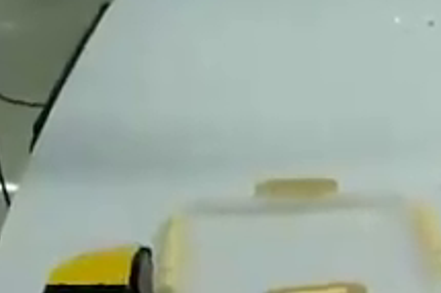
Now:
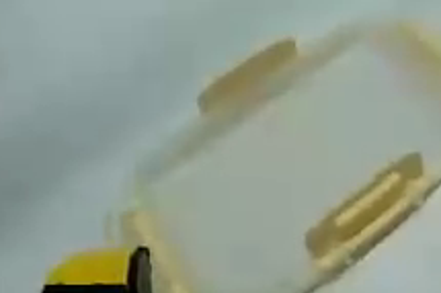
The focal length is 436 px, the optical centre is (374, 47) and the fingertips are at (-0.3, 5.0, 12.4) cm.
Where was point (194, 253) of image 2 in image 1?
[196, 268]
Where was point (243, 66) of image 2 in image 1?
[295, 180]
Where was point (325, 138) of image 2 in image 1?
[320, 252]
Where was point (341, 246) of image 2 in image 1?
out of view
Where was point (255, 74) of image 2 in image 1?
[300, 190]
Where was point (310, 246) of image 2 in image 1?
out of view
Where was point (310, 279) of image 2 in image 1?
out of view
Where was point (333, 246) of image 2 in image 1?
out of view
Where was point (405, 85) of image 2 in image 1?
[395, 247]
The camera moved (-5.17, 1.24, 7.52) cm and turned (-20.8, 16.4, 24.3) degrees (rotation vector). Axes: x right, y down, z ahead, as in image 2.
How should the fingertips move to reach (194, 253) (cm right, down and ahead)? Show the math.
Match in image 1: (196, 268)
Lens distortion: too large to triangulate
Estimated depth ≈ 17.7 cm
Right of the camera ≈ -8.5 cm
Down from the camera ≈ 9.8 cm
From the fingertips = (right, down, depth) - fingertips = (-8.5, 9.8, 17.7) - (-0.3, 5.0, 12.4) = (-8.2, 4.8, 5.3) cm
Is that point where the fingertips would close? no
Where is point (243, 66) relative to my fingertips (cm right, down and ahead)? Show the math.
Match in image 1: (295, 180)
Lens distortion: too large to triangulate
Estimated depth ≈ 21.0 cm
Right of the camera ≈ -6.5 cm
Down from the camera ≈ 0.9 cm
From the fingertips = (right, down, depth) - fingertips = (-6.5, 0.9, 21.0) - (-0.3, 5.0, 12.4) = (-6.2, -4.1, 8.6) cm
Is that point where the fingertips would close? no
